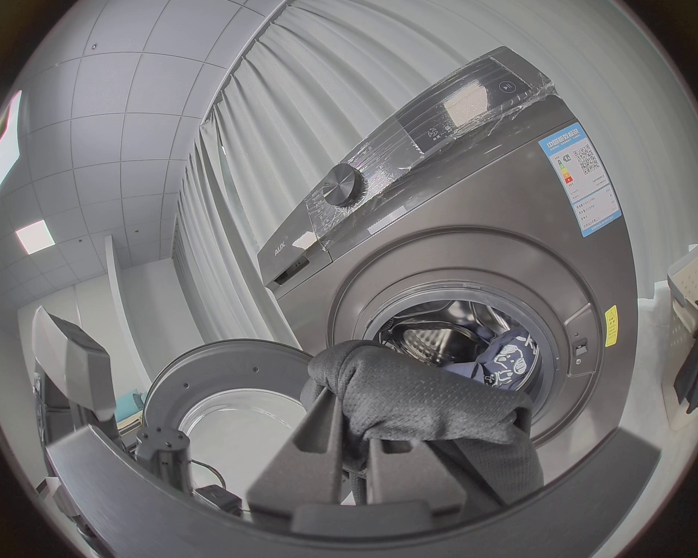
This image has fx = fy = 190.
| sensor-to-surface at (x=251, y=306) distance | 1321 mm |
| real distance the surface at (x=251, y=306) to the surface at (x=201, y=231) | 1066 mm |
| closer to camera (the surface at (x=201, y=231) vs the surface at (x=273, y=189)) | the surface at (x=273, y=189) |
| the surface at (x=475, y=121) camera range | 141 mm |
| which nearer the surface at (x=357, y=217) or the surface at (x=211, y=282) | the surface at (x=357, y=217) |
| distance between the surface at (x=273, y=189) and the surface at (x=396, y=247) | 1129 mm |
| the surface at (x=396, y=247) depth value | 255 mm |
